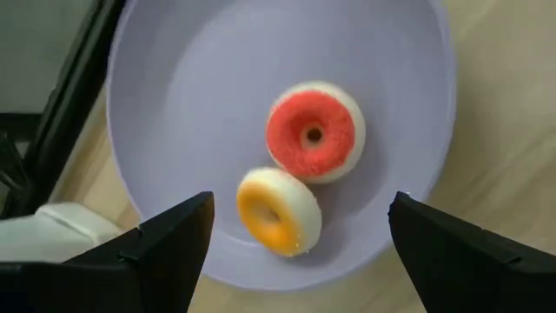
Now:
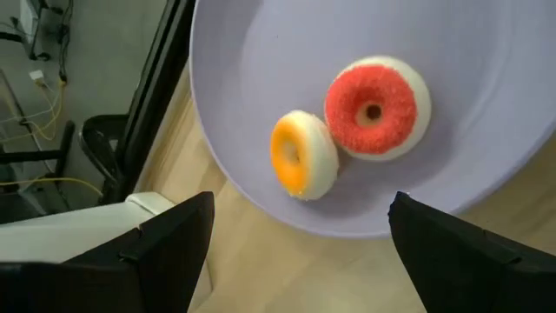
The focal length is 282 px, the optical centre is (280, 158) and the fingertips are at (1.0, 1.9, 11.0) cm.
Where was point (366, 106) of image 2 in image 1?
[306, 130]
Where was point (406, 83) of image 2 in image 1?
[337, 101]
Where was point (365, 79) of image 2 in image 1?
[299, 105]
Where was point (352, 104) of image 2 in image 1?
[293, 132]
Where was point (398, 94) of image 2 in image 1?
[333, 112]
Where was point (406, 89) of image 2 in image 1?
[338, 106]
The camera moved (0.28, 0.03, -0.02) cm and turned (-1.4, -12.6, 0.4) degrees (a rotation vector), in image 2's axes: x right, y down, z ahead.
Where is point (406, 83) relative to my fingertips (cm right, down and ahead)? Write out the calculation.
Match in image 1: (337, 101)
Lens distortion: small
Without the rotation = (337, 101) rotated by (1.4, 12.6, -0.4) degrees = (406, 89)
Disparity in y = 89 - 83 = 6 px, too small to triangulate
Depth: about 11.9 cm
Right of the camera = (x - centre x) * depth / focal length = (406 - 280) * 11.9 / 282 = 5.3 cm
Down from the camera = (y - centre y) * depth / focal length = (83 - 158) * 11.9 / 282 = -3.2 cm
Offset = (right, down, depth) - fingertips = (5.3, -3.2, 11.9) - (1.0, 1.9, 11.0) = (4.3, -5.1, 0.9) cm
Would the fingertips close on that exact spot? no
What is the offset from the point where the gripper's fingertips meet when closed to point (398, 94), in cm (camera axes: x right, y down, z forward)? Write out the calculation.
Match in image 1: (333, 112)
Lens distortion: small
Without the rotation = (333, 112) rotated by (1.4, 12.6, -0.4) degrees = (401, 101)
Disparity in y = 101 - 94 = 7 px, too small to triangulate
Depth: about 12.0 cm
Right of the camera = (x - centre x) * depth / focal length = (398 - 280) * 12.0 / 282 = 5.0 cm
Down from the camera = (y - centre y) * depth / focal length = (94 - 158) * 12.0 / 282 = -2.7 cm
Offset = (right, down, depth) - fingertips = (5.0, -2.7, 12.0) - (1.0, 1.9, 11.0) = (4.0, -4.6, 1.0) cm
Would the fingertips close on that exact spot? no
